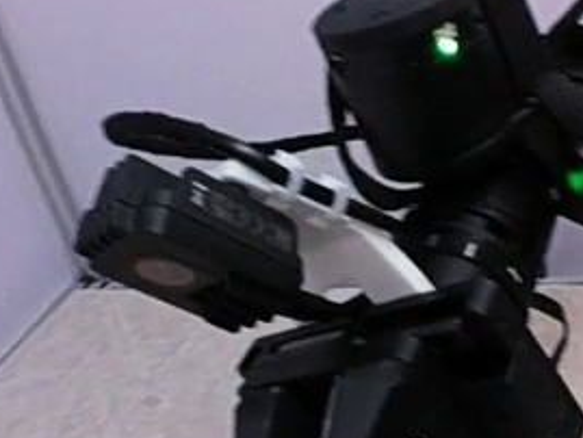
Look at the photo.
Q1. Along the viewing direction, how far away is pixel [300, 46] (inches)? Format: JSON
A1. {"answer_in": 28.4}

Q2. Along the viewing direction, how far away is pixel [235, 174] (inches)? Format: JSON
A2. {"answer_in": 7.1}

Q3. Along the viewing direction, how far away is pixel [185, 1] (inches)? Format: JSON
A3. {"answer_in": 29.3}

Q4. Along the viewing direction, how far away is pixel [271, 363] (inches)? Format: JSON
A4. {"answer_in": 8.8}

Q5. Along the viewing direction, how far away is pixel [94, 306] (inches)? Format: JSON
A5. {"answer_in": 33.5}

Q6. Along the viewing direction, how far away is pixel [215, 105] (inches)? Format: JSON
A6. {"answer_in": 31.2}

